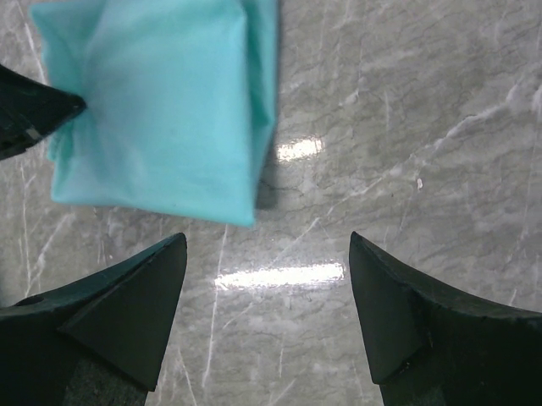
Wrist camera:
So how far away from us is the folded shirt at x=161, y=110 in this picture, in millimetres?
293 millimetres.
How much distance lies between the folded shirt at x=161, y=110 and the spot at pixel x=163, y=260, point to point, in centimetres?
21.0 centimetres.
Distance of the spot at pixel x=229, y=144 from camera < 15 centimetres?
No.
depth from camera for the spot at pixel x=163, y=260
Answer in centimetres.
12.0 centimetres.
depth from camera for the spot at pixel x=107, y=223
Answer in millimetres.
370 millimetres.
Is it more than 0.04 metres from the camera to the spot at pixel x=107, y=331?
Yes.
